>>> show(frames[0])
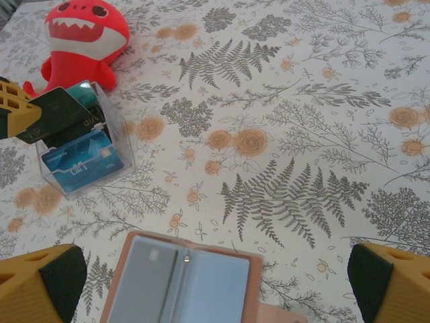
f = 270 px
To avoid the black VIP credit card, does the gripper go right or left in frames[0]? right
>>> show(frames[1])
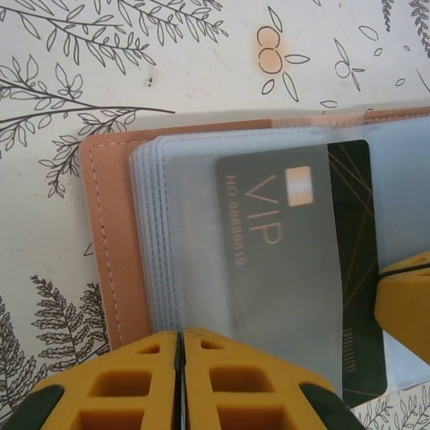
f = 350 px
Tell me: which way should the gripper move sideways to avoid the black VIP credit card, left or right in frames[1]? left
